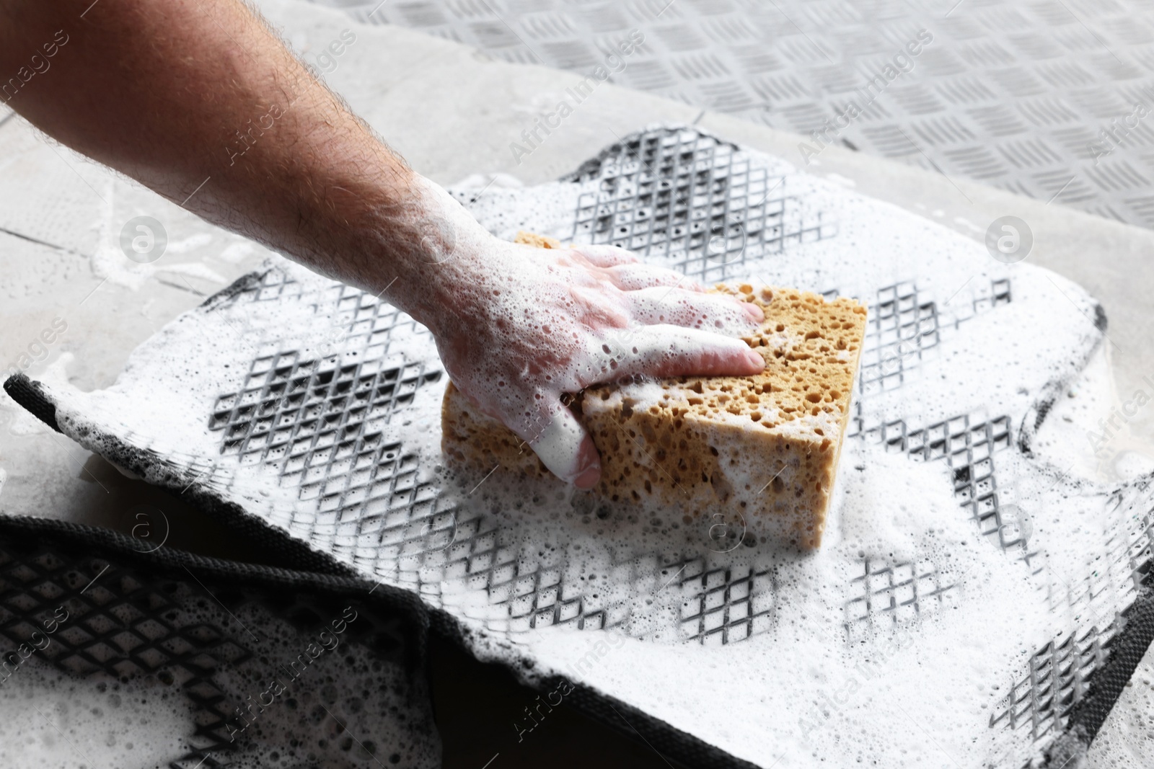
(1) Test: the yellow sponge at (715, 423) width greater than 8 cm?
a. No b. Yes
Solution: b
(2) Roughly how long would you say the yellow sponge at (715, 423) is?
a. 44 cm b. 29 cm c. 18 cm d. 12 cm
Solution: c
